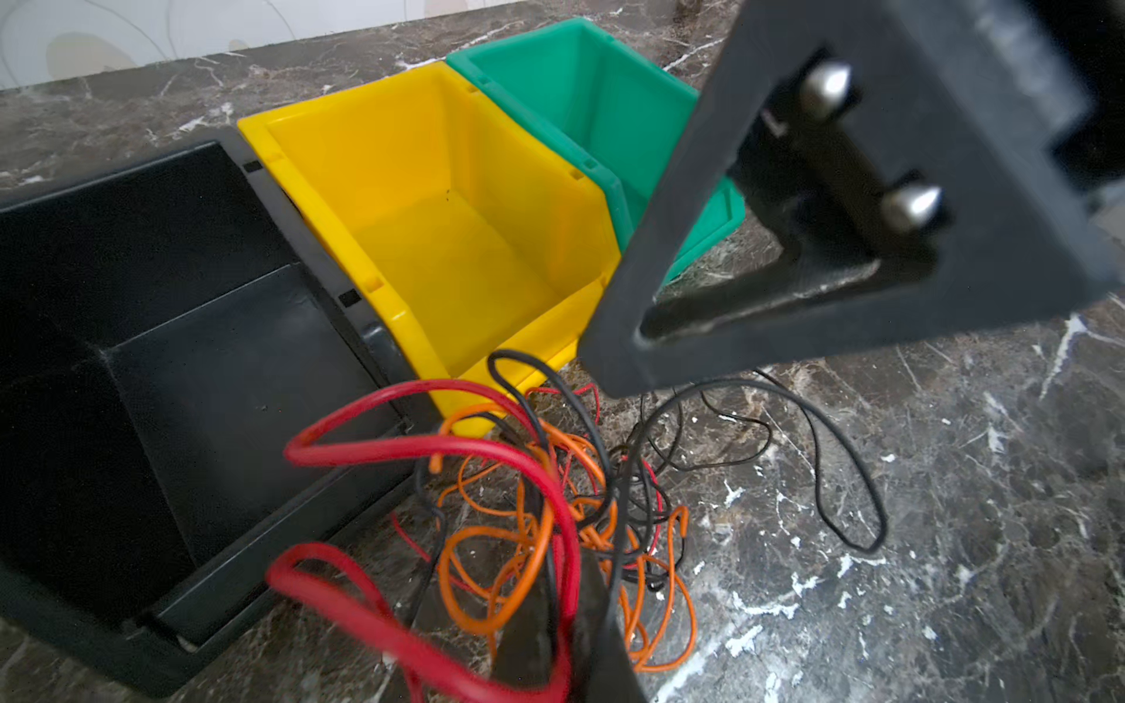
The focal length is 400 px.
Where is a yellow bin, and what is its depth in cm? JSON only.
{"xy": [466, 228], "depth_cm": 28.0}
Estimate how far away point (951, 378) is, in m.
0.269
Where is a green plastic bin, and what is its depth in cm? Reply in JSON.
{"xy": [599, 103], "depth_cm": 31.0}
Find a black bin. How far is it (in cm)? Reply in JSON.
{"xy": [189, 333], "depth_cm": 21.8}
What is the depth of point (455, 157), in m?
0.270
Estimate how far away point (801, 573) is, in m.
0.198
